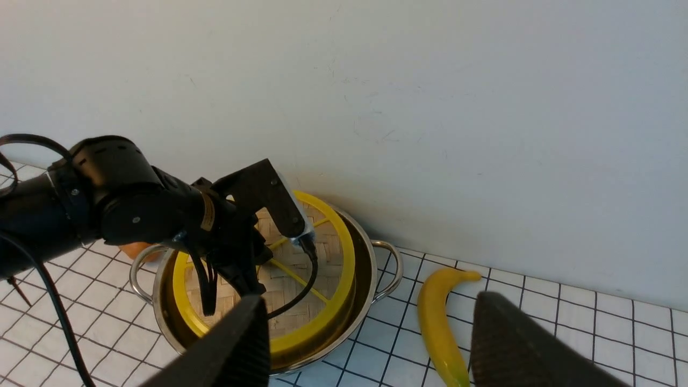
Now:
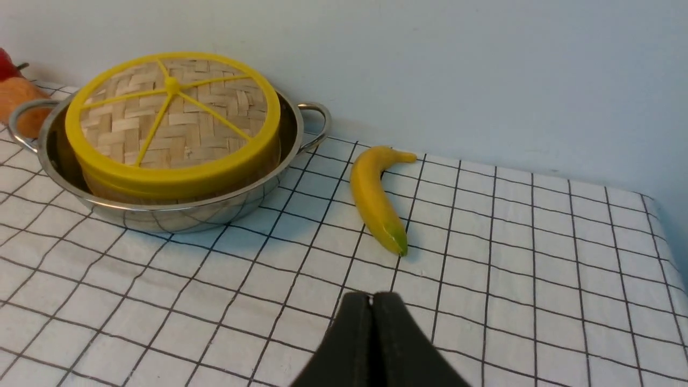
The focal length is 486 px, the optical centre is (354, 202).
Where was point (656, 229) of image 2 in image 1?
out of view
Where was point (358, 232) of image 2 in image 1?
[424, 366]
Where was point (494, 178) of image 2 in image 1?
[558, 300]
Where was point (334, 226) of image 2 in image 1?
[402, 358]
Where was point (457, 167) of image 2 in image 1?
[521, 287]
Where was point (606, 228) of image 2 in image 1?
[667, 363]
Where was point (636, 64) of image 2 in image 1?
out of view
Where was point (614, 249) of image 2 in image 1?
out of view
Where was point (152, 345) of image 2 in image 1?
out of view
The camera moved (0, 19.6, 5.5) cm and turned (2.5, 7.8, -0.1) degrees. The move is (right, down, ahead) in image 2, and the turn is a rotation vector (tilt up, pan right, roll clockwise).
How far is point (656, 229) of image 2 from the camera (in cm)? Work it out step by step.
Match in image 1: out of view, so can't triangulate
Depth ~ 59.9 cm
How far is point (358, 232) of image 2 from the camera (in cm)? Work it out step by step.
Match in image 1: (424, 366)
Lens distortion: small
Without the rotation = (424, 366) rotated by (-2.5, -7.8, 0.1) degrees = (358, 388)
Parallax in y = 388 - 232 = 156 px
Pixels from centre = 388 - 202 = 186 px
Depth = (focal length * move down - pixels from centre * move ahead) / parallax = (486 * 19.6 - 186 * 5.5) / 156 = (9525.6 - 1023) / 156 = 8502.6 / 156 = 54.5 cm
